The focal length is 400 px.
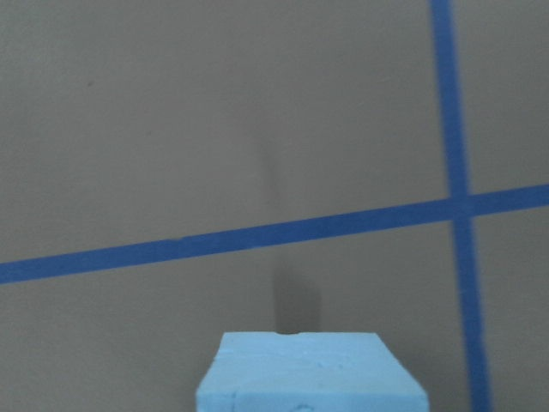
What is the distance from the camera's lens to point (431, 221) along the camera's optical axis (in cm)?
18.8

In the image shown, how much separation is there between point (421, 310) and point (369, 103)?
3.97 inches

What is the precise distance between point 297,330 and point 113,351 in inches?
3.52

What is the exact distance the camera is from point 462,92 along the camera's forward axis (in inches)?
7.30

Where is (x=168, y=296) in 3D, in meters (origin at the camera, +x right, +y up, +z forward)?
(-0.051, -0.043, 0.191)

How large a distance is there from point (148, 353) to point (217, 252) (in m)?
0.059

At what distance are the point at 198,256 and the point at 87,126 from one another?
8.1 centimetres

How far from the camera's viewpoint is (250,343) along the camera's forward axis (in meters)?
0.138

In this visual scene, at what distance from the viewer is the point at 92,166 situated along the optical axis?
190mm

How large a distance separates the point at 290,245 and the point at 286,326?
3.9 cm

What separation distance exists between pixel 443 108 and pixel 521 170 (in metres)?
0.047

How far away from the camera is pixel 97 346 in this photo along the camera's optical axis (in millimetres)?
193

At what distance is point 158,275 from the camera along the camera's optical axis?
0.626 feet

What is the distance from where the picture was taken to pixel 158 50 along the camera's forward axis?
0.187 meters

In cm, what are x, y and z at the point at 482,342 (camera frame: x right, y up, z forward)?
(9.9, -6.4, 18.9)

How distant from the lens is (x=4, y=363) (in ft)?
0.637

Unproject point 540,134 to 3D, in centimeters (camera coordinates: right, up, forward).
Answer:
(12.5, 3.4, 18.5)

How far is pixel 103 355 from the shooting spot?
0.632ft
